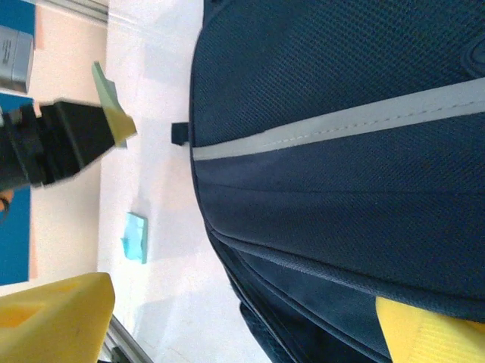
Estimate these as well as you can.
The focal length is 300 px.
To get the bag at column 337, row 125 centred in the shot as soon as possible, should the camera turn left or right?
Right

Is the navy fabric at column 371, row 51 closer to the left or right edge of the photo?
Right

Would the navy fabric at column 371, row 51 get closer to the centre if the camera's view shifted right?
Yes

